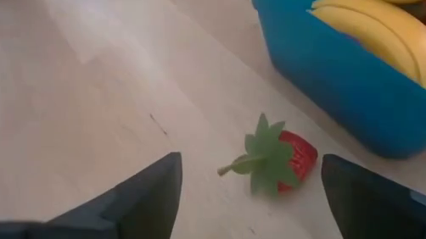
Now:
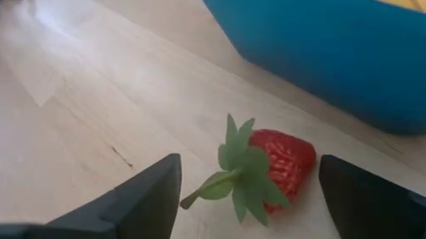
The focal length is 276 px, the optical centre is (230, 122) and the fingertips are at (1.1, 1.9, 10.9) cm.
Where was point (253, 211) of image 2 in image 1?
[266, 187]
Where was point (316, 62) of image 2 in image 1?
[337, 90]
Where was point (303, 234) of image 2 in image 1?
[300, 211]
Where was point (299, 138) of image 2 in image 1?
[308, 142]
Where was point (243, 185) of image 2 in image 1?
[262, 167]
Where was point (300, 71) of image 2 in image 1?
[321, 92]
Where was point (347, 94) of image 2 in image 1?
[351, 117]
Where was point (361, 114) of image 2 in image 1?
[357, 134]
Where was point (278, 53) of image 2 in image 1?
[309, 75]
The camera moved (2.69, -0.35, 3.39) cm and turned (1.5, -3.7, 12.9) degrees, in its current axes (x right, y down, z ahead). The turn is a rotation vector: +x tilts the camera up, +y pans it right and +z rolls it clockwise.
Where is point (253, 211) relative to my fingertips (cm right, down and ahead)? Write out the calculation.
In image 1: (266, 187)
Lens distortion: small
With the camera's turn undone = (266, 187) rotated by (-1.5, 3.7, -12.9) degrees = (299, 184)
Parallax in x = 299 − 253 = 46 px
Pixels from centre = 299 − 230 = 69 px
Depth = (focal length × move right − pixels from centre × move ahead) ÷ parallax = (276 × 2.69 − 69 × 3.39) ÷ 46 = (742.44 − 233.91) ÷ 46 = 508.53 ÷ 46 = 11.1 cm
Right of the camera = (x − centre x) × depth ÷ focal length = (253 − 230) × 11.1 ÷ 276 = 0.9 cm
Down from the camera = (y − centre y) × depth ÷ focal length = (211 − 122) × 11.1 ÷ 276 = 3.6 cm
Offset = (right, down, depth) − fingertips = (0.9, 3.6, 11.1) − (1.1, 1.9, 10.9) = (-0.2, 1.7, 0.2) cm
Between the fingers? maybe
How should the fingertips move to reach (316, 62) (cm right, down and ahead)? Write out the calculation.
In image 1: (337, 90)
Lens distortion: small
With the camera's turn undone = (337, 90) rotated by (-1.5, 3.7, -12.9) degrees = (348, 71)
Parallax in x = 348 − 316 = 32 px
Pixels from centre = 348 − 230 = 118 px
Depth = (focal length × move right − pixels from centre × move ahead) ÷ parallax = (276 × 2.69 − 118 × 3.39) ÷ 32 = (742.44 − 400.02) ÷ 32 = 342.42 ÷ 32 = 10.7 cm
Right of the camera = (x − centre x) × depth ÷ focal length = (316 − 230) × 10.7 ÷ 276 = 3.3 cm
Down from the camera = (y − centre y) × depth ÷ focal length = (62 − 122) × 10.7 ÷ 276 = -2.3 cm
Offset = (right, down, depth) − fingertips = (3.3, -2.3, 10.7) − (1.1, 1.9, 10.9) = (2.2, -4.2, -0.2) cm
Between the fingers? no
